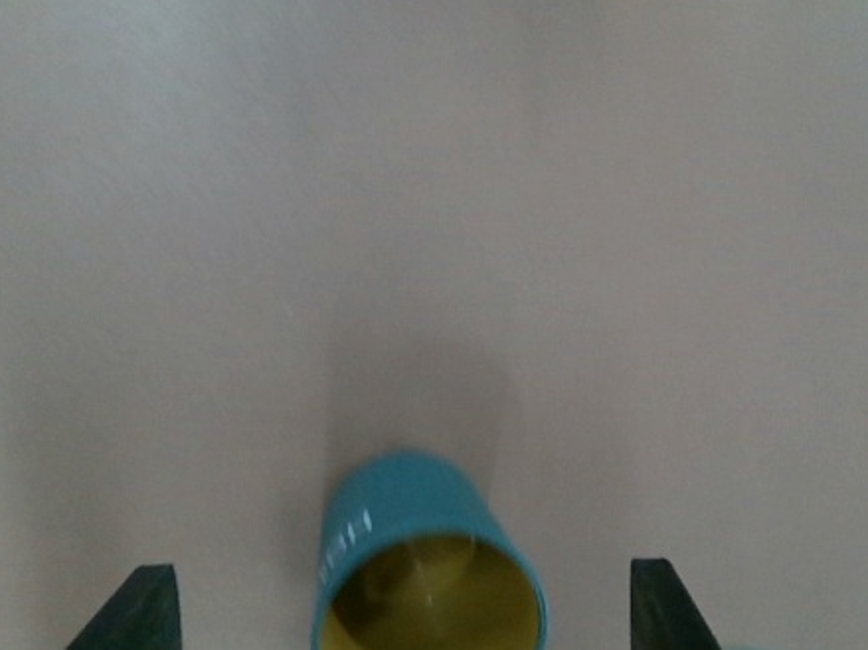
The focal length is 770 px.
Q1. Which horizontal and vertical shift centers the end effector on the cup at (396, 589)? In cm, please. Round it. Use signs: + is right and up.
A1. -1, -9

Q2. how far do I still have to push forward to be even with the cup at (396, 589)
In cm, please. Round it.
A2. 16

